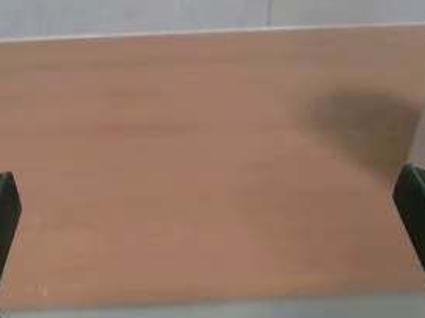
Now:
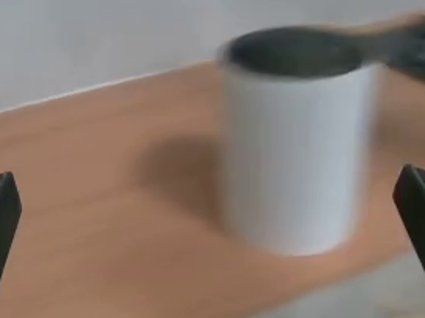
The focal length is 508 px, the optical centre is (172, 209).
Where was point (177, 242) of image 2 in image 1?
[345, 191]
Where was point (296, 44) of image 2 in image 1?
out of view
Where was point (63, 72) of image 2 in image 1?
[251, 8]
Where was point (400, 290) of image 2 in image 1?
out of view
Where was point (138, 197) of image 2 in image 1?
[308, 138]
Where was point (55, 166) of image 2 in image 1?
[224, 93]
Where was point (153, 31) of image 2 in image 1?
out of view
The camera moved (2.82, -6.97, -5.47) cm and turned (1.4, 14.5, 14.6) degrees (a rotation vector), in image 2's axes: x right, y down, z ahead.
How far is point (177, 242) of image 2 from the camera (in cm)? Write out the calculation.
Same point in image 1: (345, 191)
Lens distortion: small
Without the rotation = (345, 191) rotated by (-1.4, -14.5, -14.6) degrees = (204, 179)
Disparity in y = 179 − 242 = -63 px
Pixels from centre = 179 − 209 = -30 px
Depth = (focal length × move down − pixels from centre × move ahead) / disparity = (508 × (-6.97) − (-30) × (-5.47)) / (-63) = (-3540.76 − 164.1) / (-63) = -3704.86 / (-63) = 58.8 cm
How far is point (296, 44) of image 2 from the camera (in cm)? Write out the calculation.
Same point in image 1: out of view, so can't triangulate
Estimated depth ≈ 50.8 cm
